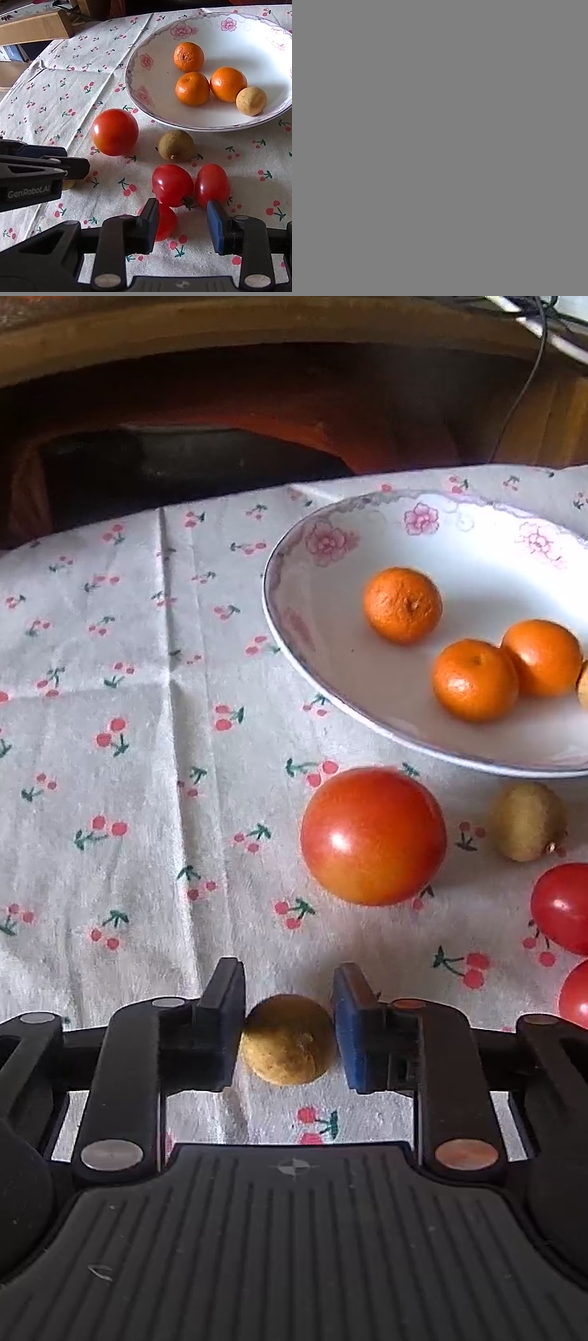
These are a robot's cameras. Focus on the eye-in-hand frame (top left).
With the gripper opened to 0.02 m, will the large tomato at pixel <114, 136> fit between the fingers? Reply YES or NO.
NO
the depth at the large tomato at pixel <114, 136> in meters?
It's 0.208 m away.
How far away from the viewer does the flowered white plate at pixel <131, 76> sit in meters?
The depth is 0.247 m.
How far is the greenish longan at pixel <175, 146> from where the picture was taken in meters?
I'd estimate 0.203 m.
